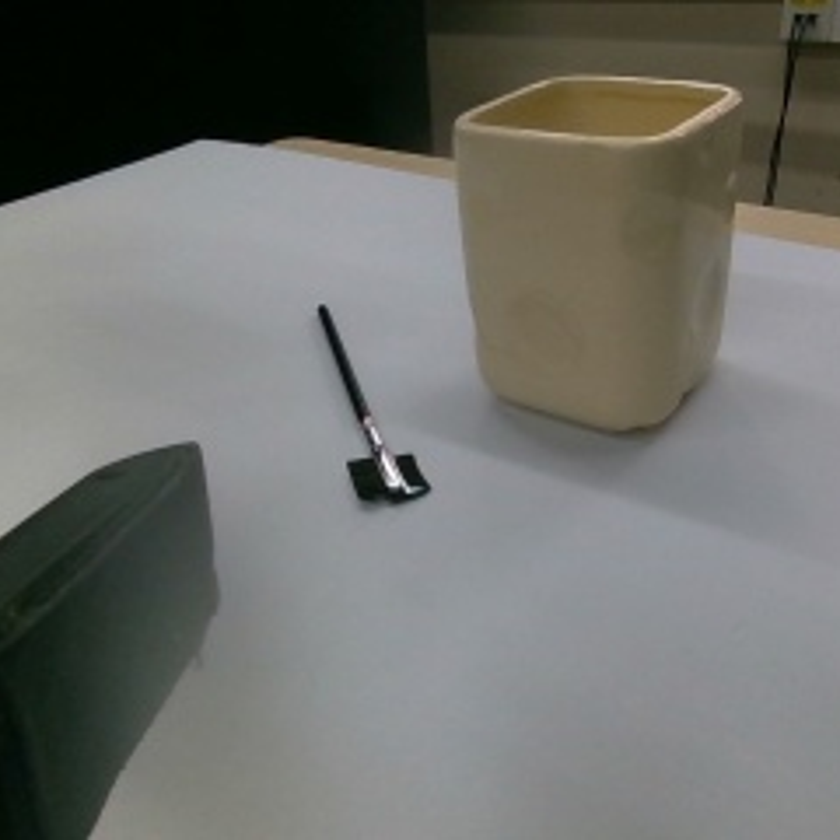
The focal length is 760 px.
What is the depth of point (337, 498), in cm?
26.7
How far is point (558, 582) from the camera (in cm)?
22.7
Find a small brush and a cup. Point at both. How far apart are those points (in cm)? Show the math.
Small brush: at (358, 400), depth ≈ 31.1 cm
Cup: at (603, 246), depth ≈ 23.6 cm
Difference across the image ≈ 10.2 cm
Depth difference = 31.1 - 23.6 = 7.5 cm
Total distance = √(difference across the image² + depth difference²) = √(10.2² + 7.5²) = 12.7 cm
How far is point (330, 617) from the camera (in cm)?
22.3
